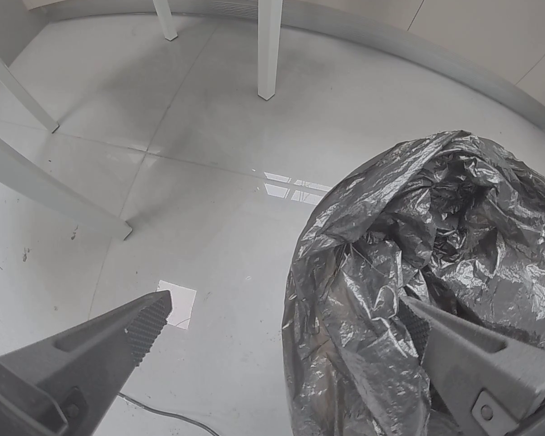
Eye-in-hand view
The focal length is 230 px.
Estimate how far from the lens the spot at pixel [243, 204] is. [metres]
0.377 metres

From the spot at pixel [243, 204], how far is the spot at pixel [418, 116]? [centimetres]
44.9 centimetres

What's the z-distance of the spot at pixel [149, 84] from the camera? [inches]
16.7 inches

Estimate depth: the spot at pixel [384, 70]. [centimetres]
48.4 centimetres

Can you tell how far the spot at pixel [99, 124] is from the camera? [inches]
15.5 inches

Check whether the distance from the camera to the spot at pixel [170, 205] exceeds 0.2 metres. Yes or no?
yes

